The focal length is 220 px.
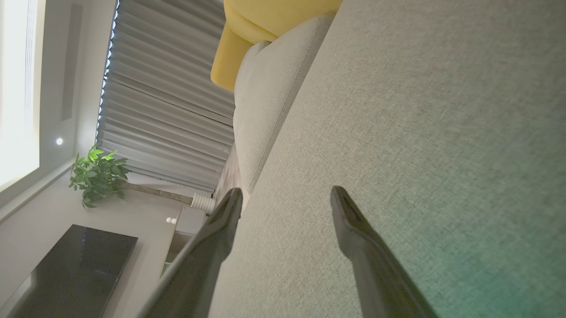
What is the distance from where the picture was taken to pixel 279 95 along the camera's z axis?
0.596m

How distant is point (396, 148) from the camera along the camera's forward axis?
151 millimetres

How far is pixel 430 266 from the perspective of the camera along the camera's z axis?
0.390ft

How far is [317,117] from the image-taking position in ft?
0.861

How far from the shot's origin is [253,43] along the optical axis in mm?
2198

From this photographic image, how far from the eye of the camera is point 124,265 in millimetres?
2345

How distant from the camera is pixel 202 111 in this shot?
3571 mm

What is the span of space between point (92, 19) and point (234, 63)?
2.081 m

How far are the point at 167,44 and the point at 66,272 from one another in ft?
10.000

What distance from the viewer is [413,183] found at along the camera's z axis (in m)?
0.137

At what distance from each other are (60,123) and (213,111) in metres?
2.101

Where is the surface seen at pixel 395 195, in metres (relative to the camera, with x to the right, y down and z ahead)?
(0.074, 0.013, 0.144)

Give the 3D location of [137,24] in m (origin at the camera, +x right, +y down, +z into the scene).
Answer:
(-2.001, -2.090, 2.888)

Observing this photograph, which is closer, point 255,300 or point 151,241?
point 255,300

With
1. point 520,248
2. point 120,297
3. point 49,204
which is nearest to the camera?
point 520,248

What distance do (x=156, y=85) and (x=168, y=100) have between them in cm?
25.8

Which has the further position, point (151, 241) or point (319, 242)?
point (151, 241)
